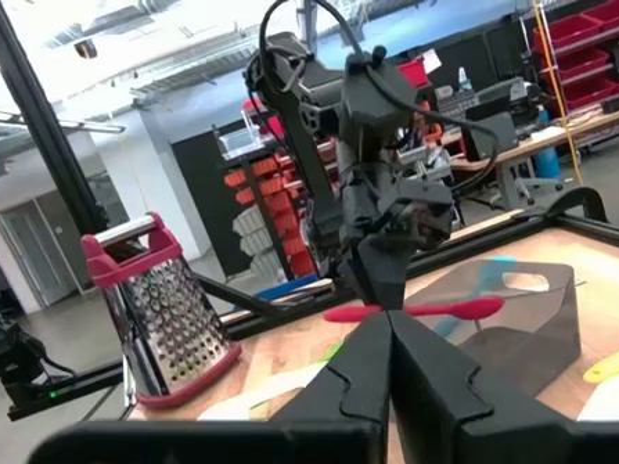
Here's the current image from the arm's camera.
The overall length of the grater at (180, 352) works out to 0.26 meters.
